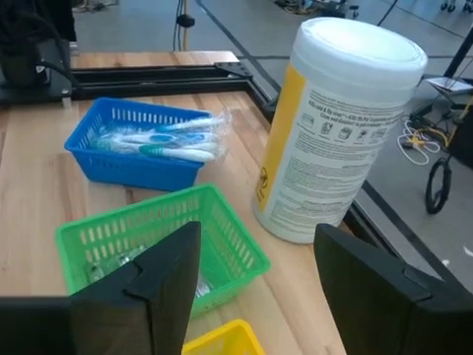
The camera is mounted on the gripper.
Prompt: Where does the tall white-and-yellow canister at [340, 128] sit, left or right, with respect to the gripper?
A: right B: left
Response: A

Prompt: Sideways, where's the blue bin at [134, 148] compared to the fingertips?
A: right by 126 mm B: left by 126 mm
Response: B

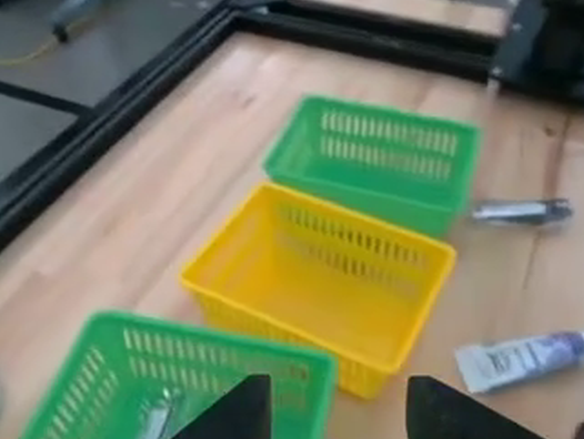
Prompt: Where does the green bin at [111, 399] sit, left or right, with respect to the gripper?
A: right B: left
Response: B

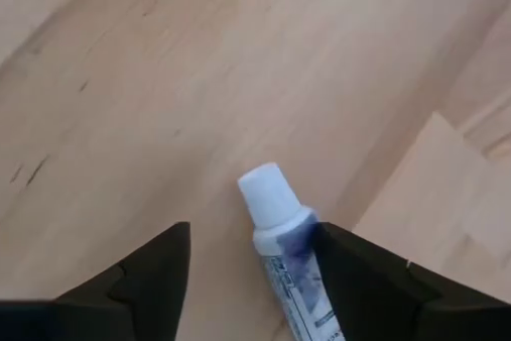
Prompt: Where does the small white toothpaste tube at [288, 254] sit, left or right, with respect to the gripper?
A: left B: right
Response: B

